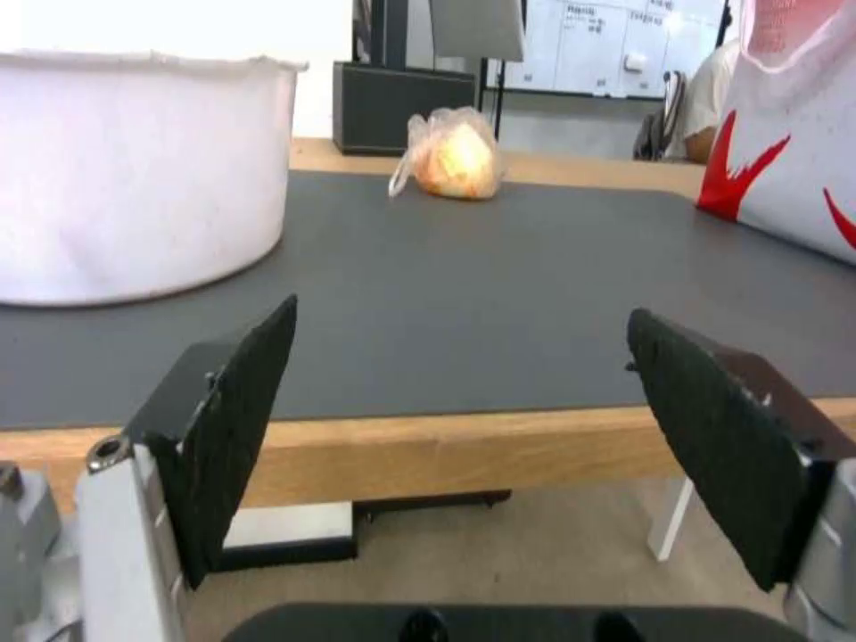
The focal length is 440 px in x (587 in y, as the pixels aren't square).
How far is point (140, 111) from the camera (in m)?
0.200
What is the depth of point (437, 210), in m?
0.433
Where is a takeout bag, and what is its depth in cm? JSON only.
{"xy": [780, 175], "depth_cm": 41.5}
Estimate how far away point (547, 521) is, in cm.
120.9
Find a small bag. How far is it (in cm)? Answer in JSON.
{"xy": [453, 154], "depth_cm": 45.0}
